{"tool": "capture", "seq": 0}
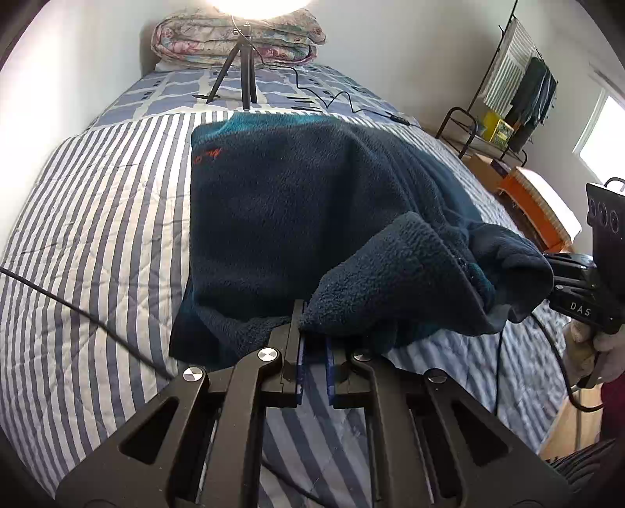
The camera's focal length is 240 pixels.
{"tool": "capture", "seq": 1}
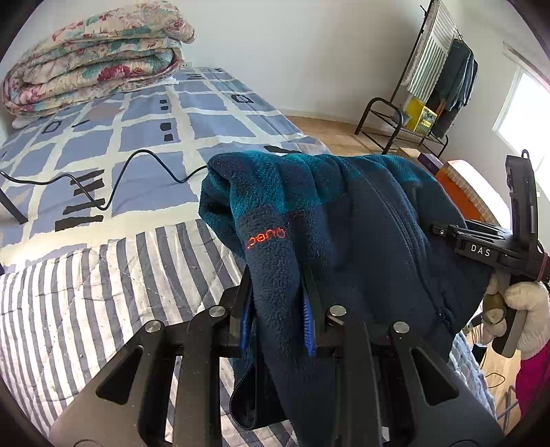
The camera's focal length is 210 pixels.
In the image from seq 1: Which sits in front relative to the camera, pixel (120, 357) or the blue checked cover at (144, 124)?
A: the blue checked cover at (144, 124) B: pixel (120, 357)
B
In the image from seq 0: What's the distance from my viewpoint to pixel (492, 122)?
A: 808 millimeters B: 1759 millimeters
B
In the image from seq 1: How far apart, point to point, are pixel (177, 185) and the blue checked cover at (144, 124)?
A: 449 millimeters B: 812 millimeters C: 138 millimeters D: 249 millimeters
D
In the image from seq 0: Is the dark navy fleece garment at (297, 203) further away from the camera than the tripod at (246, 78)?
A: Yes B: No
B
